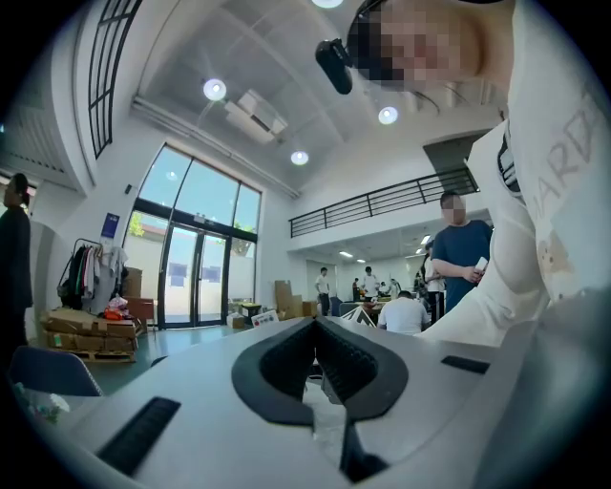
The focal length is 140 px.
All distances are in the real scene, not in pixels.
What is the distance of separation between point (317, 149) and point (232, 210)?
399.1 cm

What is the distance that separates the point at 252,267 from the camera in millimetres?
4347

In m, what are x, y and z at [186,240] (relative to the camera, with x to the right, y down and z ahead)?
(-3.045, -0.092, 2.930)

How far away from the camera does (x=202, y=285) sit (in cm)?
308.1

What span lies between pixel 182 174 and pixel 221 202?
1.352 metres

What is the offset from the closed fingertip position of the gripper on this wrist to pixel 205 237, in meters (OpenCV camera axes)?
(-2.780, -0.228, 3.242)

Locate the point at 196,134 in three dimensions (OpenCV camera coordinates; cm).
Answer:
(-300.1, -289.7, 266.0)

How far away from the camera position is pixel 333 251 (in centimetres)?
584.3

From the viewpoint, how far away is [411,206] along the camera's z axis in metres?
3.414

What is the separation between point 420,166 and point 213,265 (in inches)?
262.83

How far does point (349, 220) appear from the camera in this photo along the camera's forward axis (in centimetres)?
449.1

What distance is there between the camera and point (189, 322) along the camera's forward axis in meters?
2.572

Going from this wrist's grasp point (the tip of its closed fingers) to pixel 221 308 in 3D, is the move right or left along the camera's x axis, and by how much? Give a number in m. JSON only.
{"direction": "left", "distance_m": 2.358}

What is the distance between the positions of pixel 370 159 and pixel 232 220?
16.388 ft

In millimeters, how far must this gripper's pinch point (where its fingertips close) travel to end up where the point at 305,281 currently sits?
6009

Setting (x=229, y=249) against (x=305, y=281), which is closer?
(x=229, y=249)

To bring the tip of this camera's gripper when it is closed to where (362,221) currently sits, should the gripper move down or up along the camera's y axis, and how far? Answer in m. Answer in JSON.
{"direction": "up", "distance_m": 0.737}

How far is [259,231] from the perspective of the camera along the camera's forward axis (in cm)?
465.0

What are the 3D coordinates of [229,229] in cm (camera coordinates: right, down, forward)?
(-236.6, -41.9, 391.5)

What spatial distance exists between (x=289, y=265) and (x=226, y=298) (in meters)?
2.497

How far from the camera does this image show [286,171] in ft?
19.026

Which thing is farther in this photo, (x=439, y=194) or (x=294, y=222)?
(x=294, y=222)

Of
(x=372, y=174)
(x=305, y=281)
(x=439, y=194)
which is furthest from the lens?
(x=305, y=281)

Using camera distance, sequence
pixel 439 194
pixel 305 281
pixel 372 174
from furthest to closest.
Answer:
pixel 305 281, pixel 372 174, pixel 439 194

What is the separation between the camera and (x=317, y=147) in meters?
5.073

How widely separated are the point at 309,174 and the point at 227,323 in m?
6.032

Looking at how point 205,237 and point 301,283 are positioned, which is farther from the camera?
point 301,283
